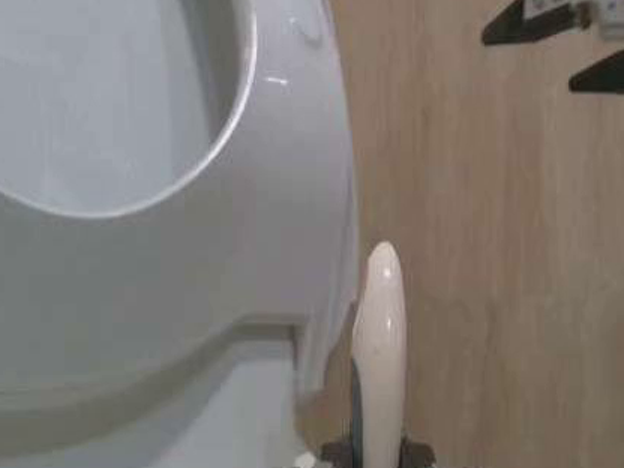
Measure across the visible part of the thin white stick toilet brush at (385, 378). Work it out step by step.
Physical size ≈ 1.9 cm
Edge pixels: (354, 378), (405, 378)
Size in pixels = 405 − 354 = 51 px
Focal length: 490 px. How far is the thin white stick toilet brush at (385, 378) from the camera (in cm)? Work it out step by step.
Distance from the camera = focal length × physical size / size in pixels = 490 × 1.9 / 51 = 18.3 cm
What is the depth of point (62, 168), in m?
0.285
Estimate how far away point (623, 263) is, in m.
0.517
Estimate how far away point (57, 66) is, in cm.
29.1
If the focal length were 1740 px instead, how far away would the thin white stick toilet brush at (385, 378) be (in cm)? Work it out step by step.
Distance from the camera = focal length × physical size / size in pixels = 1740 × 1.9 / 51 = 64.8 cm
